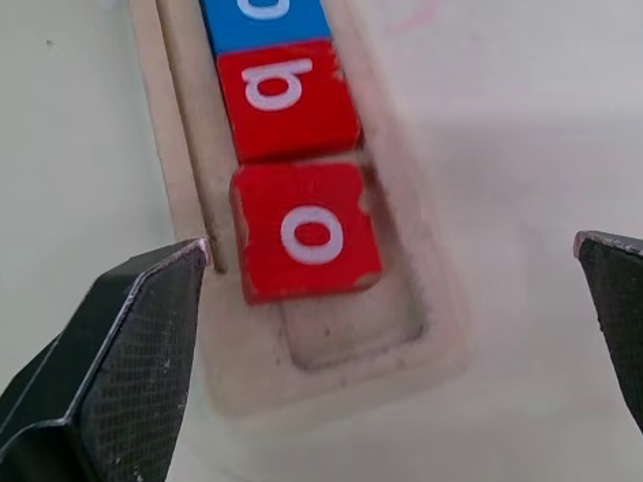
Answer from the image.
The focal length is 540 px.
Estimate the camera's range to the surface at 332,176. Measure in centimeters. 12.1 cm
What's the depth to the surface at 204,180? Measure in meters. 0.125 m
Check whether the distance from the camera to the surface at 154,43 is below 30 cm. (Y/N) Y
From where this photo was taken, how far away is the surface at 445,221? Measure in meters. 0.129 m
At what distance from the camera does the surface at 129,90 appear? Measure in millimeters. 135 mm
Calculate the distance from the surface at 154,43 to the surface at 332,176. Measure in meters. 0.057 m
